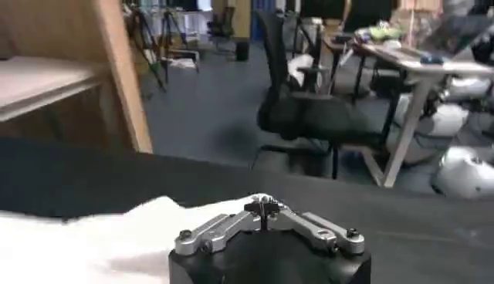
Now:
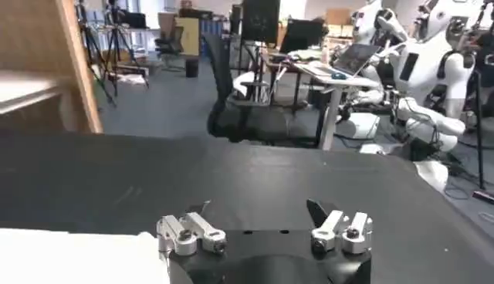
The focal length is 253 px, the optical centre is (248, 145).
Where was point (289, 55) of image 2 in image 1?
[357, 34]
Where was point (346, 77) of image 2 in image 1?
[441, 61]
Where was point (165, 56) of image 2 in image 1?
[216, 39]
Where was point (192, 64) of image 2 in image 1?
[243, 47]
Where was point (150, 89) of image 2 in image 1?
[200, 74]
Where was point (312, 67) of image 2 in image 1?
[388, 49]
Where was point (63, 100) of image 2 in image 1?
[104, 90]
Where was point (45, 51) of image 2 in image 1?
[89, 37]
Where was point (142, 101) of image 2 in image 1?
[191, 87]
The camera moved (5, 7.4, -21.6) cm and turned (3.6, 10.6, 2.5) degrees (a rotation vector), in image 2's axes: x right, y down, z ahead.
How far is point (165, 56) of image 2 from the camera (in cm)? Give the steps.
Match in image 1: (216, 39)
Lens distortion: small
Without the rotation = (216, 39) rotated by (-3.6, -10.6, -2.5) degrees = (164, 56)
Parallax in x = 164 - 165 = -1 px, too small to triangulate
Estimated depth ≈ 576.9 cm
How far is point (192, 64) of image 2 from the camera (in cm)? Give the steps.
Match in image 1: (243, 47)
Lens distortion: small
Without the rotation = (243, 47) rotated by (-3.6, -10.6, -2.5) degrees = (192, 64)
Parallax in x = 192 - 192 = 0 px, too small to triangulate
Estimated depth ≈ 497.6 cm
